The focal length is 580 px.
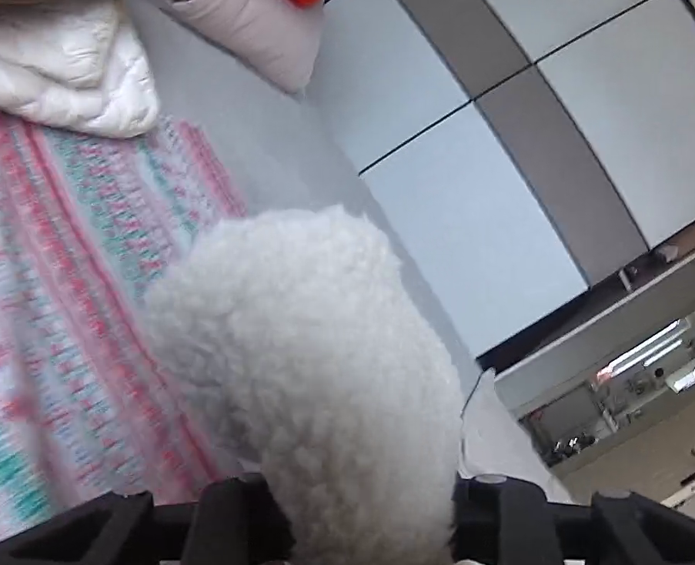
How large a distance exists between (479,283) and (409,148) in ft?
1.935

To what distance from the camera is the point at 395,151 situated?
2.198 meters

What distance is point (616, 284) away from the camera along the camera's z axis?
6.842 ft

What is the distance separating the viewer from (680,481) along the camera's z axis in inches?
74.20

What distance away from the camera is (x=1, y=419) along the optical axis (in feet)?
0.693

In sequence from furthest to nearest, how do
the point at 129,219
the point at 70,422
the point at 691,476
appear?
the point at 691,476
the point at 129,219
the point at 70,422

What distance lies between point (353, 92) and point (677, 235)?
1.423m

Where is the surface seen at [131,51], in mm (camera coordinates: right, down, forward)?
(-191, -207, 452)

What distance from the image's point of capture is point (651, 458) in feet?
7.236

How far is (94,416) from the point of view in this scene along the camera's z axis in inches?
10.64

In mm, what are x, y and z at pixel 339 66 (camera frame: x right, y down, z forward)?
(-37, -887, 2228)

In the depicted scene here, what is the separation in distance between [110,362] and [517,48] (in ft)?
7.086

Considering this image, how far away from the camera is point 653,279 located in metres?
2.044

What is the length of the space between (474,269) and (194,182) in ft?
5.638

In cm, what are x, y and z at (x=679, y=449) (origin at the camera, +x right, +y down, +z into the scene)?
(145.3, 71.4, 211.7)

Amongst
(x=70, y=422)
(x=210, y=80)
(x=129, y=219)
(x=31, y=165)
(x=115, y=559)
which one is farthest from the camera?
(x=210, y=80)

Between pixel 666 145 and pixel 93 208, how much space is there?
86.12 inches

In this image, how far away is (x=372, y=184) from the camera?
2.227m

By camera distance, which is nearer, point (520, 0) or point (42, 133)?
point (42, 133)

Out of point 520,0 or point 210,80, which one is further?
point 520,0

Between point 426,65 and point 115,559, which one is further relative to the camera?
point 426,65

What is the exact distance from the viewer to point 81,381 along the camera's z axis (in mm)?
277

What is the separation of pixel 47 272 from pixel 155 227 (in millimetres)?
147
